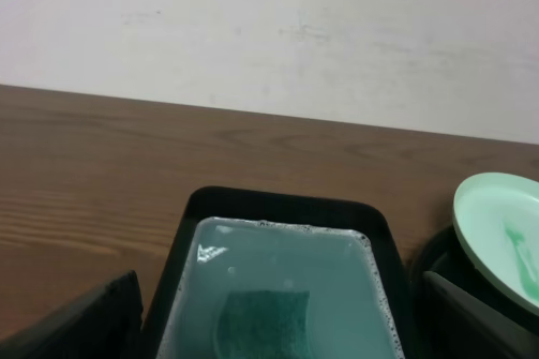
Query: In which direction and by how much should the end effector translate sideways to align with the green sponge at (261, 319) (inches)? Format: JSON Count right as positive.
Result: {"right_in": -0.5}
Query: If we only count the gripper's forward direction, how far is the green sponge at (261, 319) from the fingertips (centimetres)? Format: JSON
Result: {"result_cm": 11.5}
